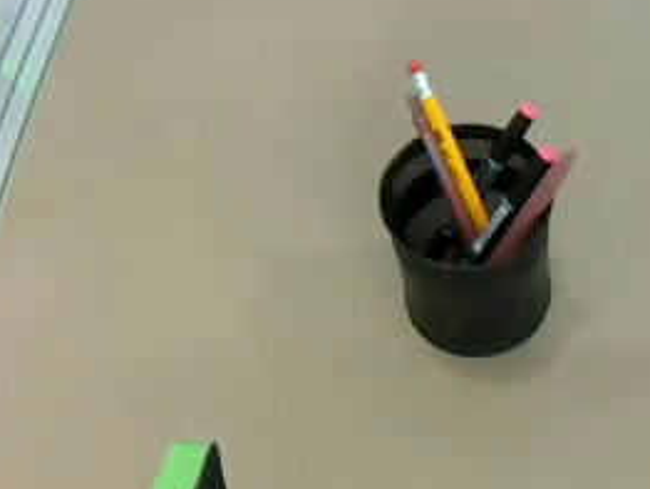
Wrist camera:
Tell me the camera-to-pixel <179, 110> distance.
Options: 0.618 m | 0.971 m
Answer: 0.618 m
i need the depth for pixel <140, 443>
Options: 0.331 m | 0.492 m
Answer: 0.492 m
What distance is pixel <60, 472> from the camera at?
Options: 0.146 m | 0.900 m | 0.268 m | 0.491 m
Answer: 0.491 m
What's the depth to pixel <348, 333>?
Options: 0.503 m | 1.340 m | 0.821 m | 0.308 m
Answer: 0.503 m
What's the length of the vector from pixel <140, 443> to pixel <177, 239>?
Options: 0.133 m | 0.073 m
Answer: 0.133 m
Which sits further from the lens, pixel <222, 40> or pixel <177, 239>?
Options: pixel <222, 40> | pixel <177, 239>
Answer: pixel <222, 40>
